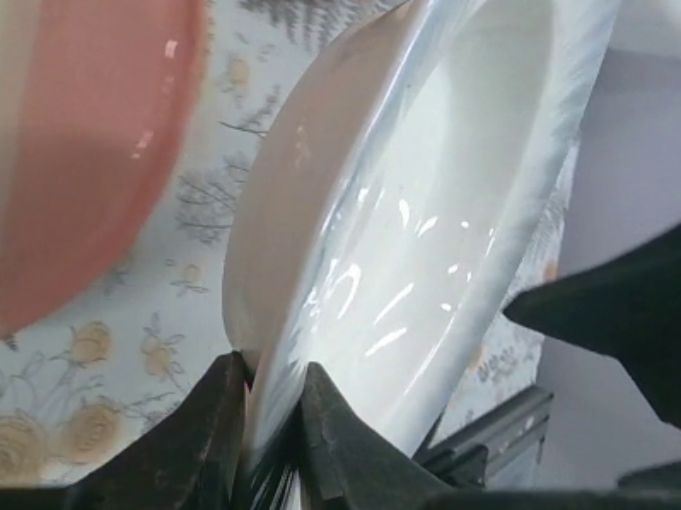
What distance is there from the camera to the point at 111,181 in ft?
0.698

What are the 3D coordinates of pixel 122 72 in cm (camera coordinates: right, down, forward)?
(-7.0, -5.9, 21.2)

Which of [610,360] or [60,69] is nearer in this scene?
[60,69]

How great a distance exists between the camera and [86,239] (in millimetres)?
205

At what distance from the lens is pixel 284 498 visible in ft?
0.439

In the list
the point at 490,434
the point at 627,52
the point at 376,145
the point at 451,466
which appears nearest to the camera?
the point at 376,145

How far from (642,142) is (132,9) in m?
0.658

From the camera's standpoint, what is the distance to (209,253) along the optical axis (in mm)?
306

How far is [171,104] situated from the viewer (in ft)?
0.749

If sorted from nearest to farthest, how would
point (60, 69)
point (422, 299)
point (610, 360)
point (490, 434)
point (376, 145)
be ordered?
1. point (376, 145)
2. point (60, 69)
3. point (422, 299)
4. point (490, 434)
5. point (610, 360)

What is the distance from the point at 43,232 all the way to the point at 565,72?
6.46 inches

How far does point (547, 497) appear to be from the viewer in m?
0.034

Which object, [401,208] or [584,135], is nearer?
[401,208]

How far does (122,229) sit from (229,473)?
0.138 m

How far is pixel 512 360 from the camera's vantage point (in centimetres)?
69.7

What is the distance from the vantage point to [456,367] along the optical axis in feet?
0.760

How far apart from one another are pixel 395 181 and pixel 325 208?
9.8 cm

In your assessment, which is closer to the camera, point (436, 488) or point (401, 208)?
point (436, 488)

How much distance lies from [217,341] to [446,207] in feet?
0.481

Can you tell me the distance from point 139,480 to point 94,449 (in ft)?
0.709

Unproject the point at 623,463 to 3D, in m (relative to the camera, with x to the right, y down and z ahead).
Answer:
(0.326, 0.241, 0.790)

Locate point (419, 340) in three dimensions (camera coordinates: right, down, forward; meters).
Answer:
(0.025, 0.028, 0.220)

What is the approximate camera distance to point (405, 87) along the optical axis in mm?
114
